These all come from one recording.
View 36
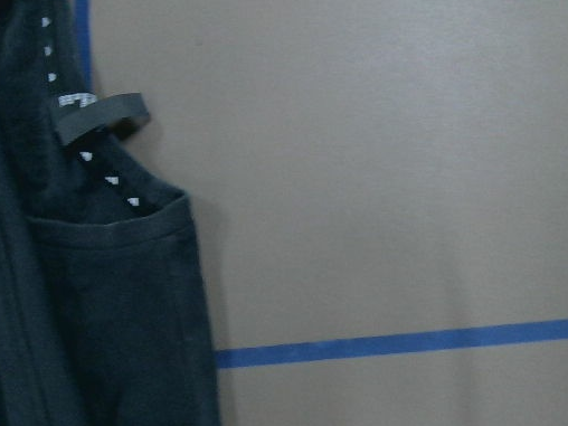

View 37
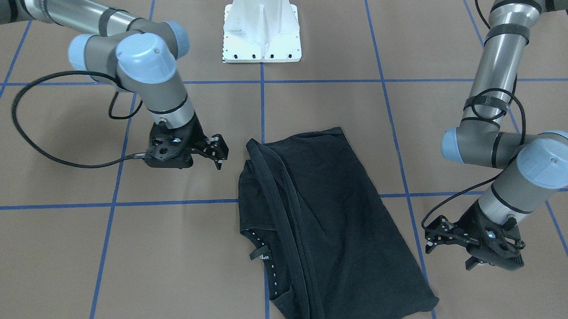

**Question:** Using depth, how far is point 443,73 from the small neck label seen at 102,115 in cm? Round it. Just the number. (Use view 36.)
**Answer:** 20

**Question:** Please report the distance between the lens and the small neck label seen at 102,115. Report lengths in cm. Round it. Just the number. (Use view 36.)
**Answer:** 30

